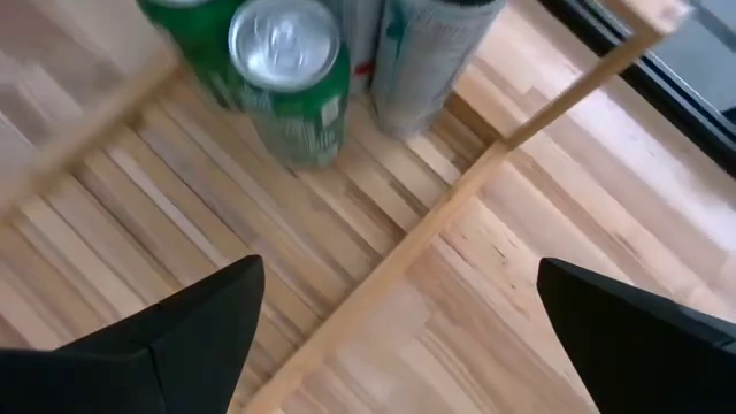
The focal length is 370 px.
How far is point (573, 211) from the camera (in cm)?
31.4
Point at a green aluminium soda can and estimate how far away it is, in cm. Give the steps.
Position in the image: (290, 56)
Edges: (244, 83), (349, 83)
Apparent size = 349 - 244 = 105 px
True size ≈ 5.1 cm
Distance = focal length × true size / apparent size = 370 × 5.1 / 105 = 18.0 cm
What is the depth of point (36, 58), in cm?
29.5
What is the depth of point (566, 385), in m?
0.29
